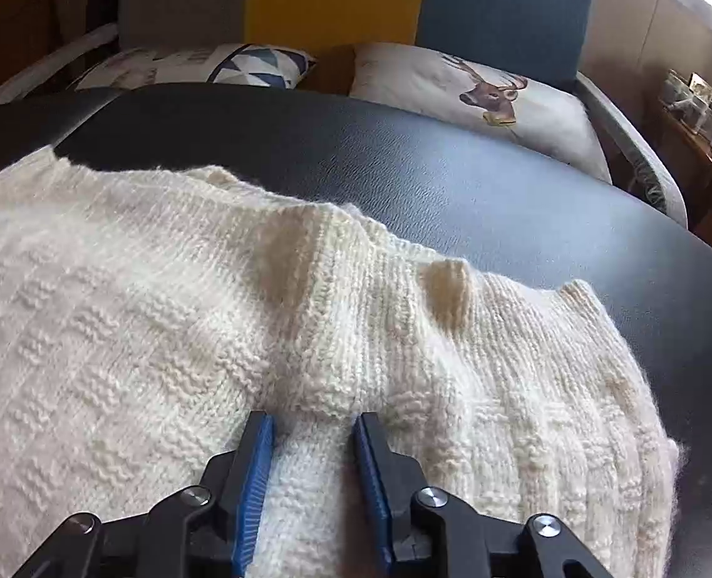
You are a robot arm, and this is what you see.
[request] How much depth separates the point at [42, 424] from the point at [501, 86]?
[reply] 19.9 inches
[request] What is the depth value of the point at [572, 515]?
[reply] 4.0 inches
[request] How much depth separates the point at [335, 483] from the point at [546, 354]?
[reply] 2.0 inches
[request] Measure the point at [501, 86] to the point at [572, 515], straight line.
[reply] 27.0 inches
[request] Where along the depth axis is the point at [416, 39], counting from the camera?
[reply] 27.3 inches
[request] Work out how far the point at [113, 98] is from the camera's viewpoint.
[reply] 12.9 inches
